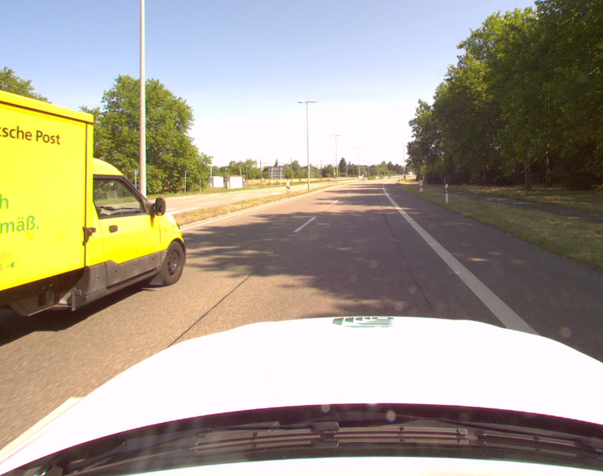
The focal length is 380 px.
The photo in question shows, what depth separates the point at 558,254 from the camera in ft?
21.8

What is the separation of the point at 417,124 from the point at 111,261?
202 feet

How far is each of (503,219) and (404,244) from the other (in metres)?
5.23

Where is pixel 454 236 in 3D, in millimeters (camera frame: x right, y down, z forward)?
(3877, -21, 9159)

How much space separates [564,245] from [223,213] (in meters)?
13.1

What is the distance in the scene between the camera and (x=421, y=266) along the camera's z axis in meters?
6.34

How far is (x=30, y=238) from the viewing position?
12.0 ft

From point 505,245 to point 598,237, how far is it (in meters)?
2.30

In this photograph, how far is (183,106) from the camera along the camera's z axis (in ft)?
181

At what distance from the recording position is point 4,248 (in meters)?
3.25

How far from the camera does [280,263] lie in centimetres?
713

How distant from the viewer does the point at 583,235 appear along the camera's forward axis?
26.8 feet

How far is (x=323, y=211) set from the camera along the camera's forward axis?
17.0 meters

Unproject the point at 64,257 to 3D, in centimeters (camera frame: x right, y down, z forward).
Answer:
(-215, 14, 399)

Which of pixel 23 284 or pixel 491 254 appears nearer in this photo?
pixel 23 284

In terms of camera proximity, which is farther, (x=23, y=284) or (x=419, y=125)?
(x=419, y=125)

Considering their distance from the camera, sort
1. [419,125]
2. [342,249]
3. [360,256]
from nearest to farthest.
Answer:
[360,256], [342,249], [419,125]

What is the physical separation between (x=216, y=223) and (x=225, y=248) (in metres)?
5.30

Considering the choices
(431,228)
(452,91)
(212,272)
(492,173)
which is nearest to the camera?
(212,272)

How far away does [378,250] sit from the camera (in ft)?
25.6

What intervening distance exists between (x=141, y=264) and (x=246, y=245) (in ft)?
12.7

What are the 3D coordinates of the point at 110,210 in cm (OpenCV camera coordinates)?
(-202, -33, 448)

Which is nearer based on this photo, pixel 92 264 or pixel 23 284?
pixel 23 284
